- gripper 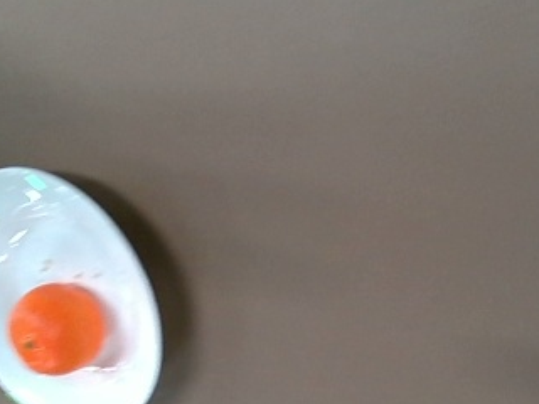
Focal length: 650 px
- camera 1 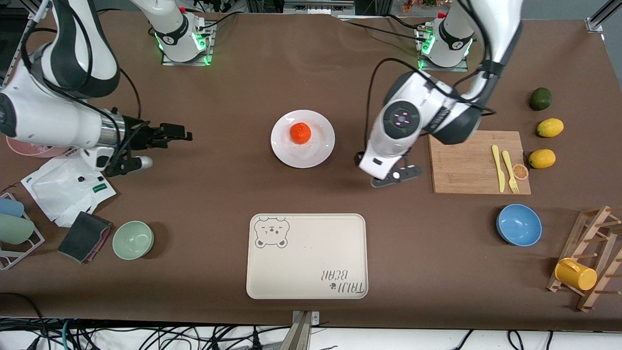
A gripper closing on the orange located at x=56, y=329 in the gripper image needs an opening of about 7.6 cm.
